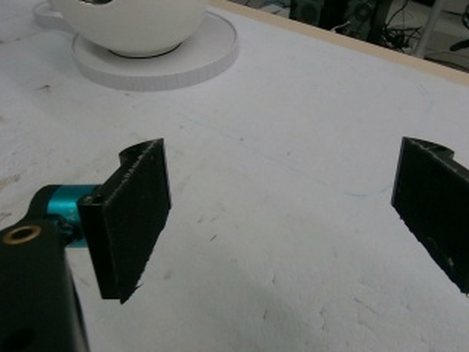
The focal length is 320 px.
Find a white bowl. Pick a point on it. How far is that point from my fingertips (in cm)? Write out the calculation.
Where the fingertips would meet: at (281, 194), depth ≈ 11.2 cm
White bowl: at (138, 27), depth ≈ 25.6 cm
Ahead = object depth - fingertip depth = 25.6 - 11.2 = 14.4 cm
Right of the fingertips ≈ -10.4 cm
Down from the fingertips ≈ -12.6 cm
Distance = √(ahead² + right² + down²) = √(14.4² + (-10.4)² + (-12.6)²) = 21.8 cm
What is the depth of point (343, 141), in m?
0.246
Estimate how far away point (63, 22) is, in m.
0.358
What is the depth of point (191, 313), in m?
0.155
